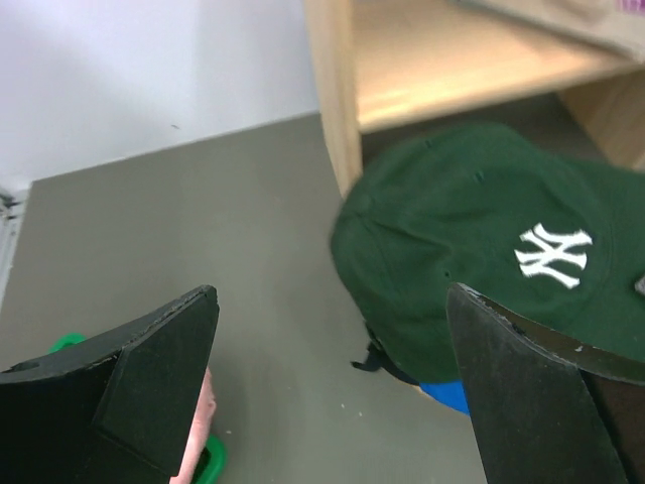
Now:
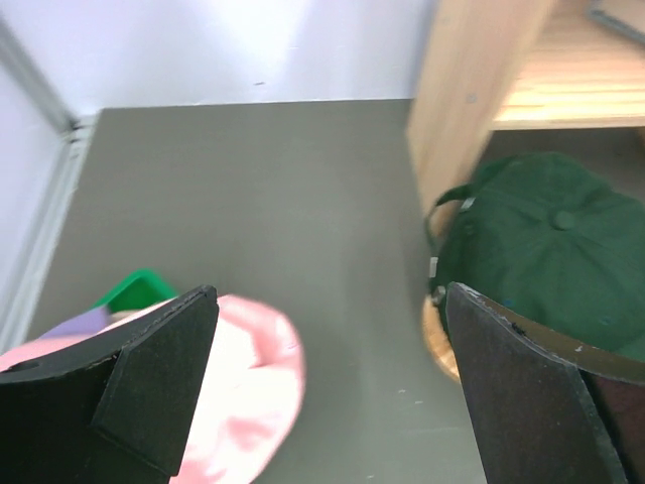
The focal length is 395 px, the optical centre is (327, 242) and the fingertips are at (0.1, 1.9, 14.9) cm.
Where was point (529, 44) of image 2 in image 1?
[349, 46]
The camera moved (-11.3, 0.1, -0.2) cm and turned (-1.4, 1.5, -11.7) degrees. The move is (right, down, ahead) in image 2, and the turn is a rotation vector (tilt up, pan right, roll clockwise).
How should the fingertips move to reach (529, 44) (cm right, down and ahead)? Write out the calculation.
In image 1: (349, 46)
Lens distortion: small
Without the rotation = (349, 46) rotated by (1.4, -1.5, 11.7) degrees = (380, 42)
Shift in x = 380 - 529 = -149 px
Pixels from centre = 380 - 327 = 53 px
Depth = (focal length * move right - pixels from centre * move ahead) / shift = (395 * (-11.3) - 53 * (-0.2)) / (-149) = (-4463.5 - (-10.6)) / (-149) = -4452.9 / (-149) = 29.9 cm
Right of the camera ~ 15.5 cm
Down from the camera ~ -15.2 cm
Offset = (right, down, depth) - fingertips = (15.5, -15.2, 29.9) - (0.1, 1.9, 14.9) = (15.4, -17.1, 15.0) cm
Between the fingers? no
